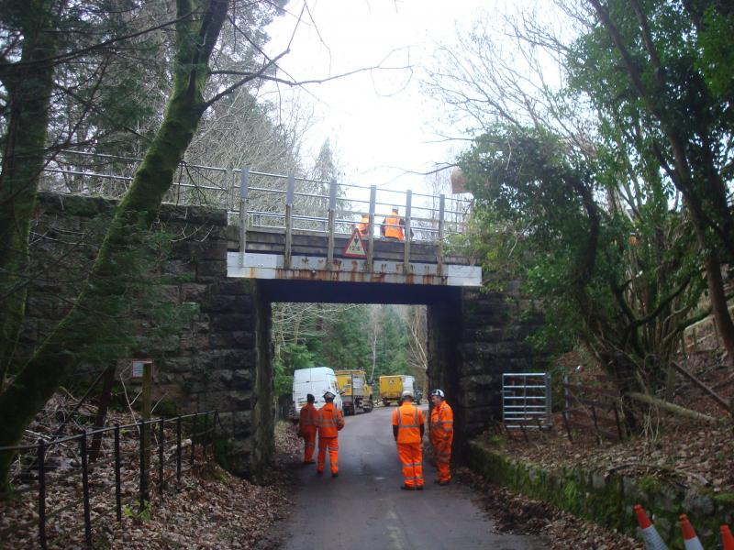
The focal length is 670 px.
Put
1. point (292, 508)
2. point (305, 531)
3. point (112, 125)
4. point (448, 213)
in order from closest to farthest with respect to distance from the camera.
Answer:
1. point (112, 125)
2. point (305, 531)
3. point (292, 508)
4. point (448, 213)

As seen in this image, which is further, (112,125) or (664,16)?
(664,16)

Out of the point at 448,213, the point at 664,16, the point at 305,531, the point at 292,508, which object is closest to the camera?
the point at 664,16

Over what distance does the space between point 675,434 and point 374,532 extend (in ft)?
13.7

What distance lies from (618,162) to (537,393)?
22.1ft

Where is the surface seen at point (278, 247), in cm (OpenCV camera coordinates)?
(-172, -53, 1293)

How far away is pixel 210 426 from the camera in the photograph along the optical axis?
11.8 meters

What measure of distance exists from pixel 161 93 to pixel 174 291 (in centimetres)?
661

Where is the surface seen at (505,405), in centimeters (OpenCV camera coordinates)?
(300, 284, 1445)

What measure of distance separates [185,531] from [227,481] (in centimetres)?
337

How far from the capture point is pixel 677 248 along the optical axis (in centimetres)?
922

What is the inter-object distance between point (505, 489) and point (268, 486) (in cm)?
444

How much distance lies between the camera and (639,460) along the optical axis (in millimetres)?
8023

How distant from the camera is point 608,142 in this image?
28.0 feet

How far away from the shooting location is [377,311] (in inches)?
2559

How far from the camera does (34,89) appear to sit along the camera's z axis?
202 inches

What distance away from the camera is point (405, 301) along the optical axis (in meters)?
17.2

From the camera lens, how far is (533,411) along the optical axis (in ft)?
46.3

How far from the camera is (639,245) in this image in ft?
36.3

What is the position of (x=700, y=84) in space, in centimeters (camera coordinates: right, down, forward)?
(359, -205, 717)

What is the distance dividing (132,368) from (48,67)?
4877mm

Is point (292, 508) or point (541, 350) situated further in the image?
point (541, 350)

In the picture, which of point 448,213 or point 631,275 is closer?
point 631,275
